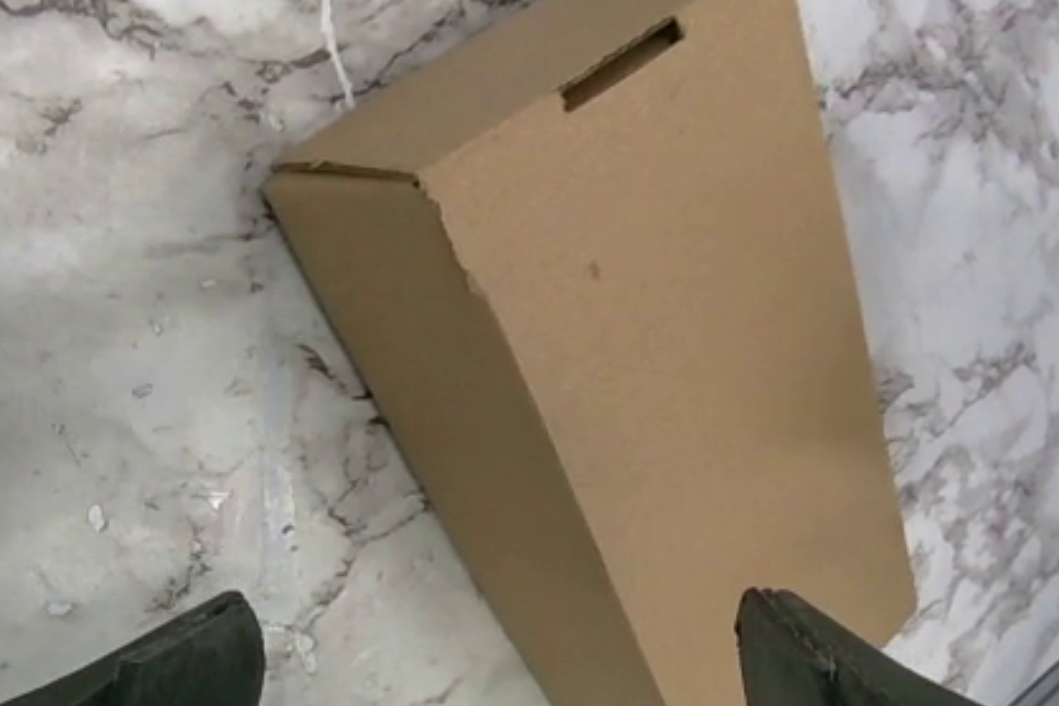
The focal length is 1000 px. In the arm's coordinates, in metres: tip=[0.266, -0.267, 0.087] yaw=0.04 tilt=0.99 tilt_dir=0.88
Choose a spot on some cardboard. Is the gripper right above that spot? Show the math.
Cardboard: pixel (570, 245)
Spot straight below the gripper: (247, 531)
Error right in the image ~ 0.031 m
Error up in the image ~ 0.055 m
Image right, in the arm's axes = (cos(yaw), sin(yaw)) = (cos(0.04), sin(0.04)) = (0.999, 0.040)
Image up, in the arm's axes = (-sin(yaw), cos(yaw)) = (-0.040, 0.999)
Move = error right * image right + error up * image up = 0.031 * (0.999, 0.040) + 0.055 * (-0.040, 0.999) = (0.029, 0.056) m
Goal = tip + move = (0.266, -0.267) + (0.029, 0.056) = (0.295, -0.211) m
Distance to move = sqrt(0.029**2 + 0.056**2) = 0.063 m
Lined up (within 0.02 m)? 0.063 >= 0.02, so no
